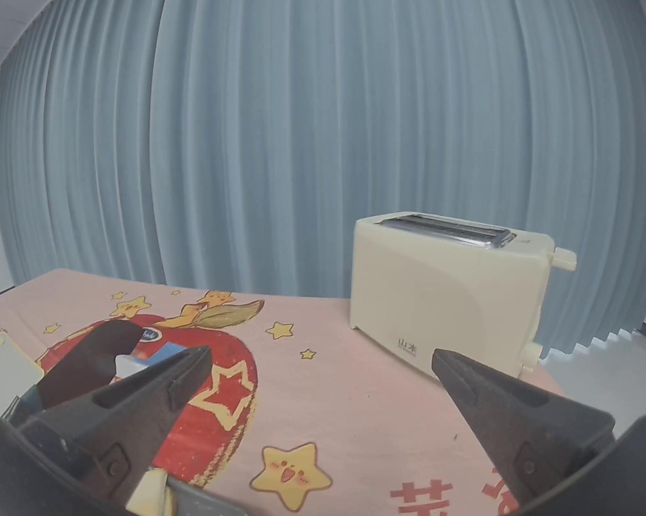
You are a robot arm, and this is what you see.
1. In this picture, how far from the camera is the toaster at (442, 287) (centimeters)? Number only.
20.3
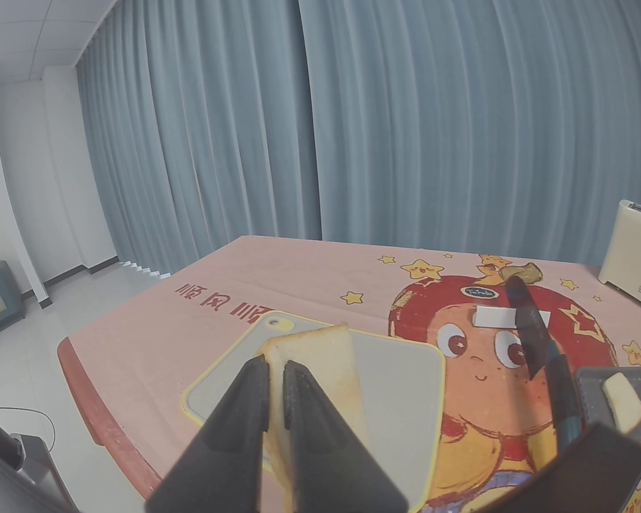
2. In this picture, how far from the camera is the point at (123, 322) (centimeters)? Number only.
32.2
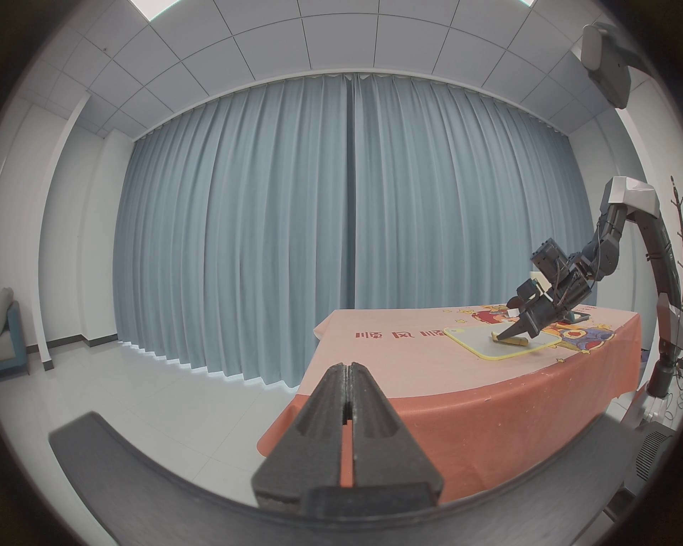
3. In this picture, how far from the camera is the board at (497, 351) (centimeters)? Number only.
27.2
